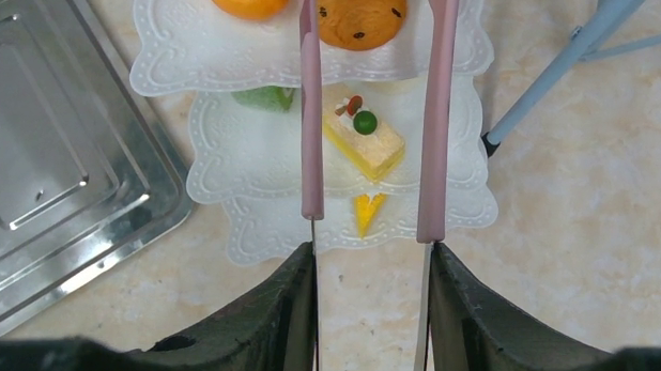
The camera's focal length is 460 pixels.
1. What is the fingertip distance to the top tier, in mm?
114 millimetres.
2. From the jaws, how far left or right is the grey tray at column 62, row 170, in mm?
Left: 309 millimetres.
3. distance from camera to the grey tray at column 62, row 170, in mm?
439 millimetres.
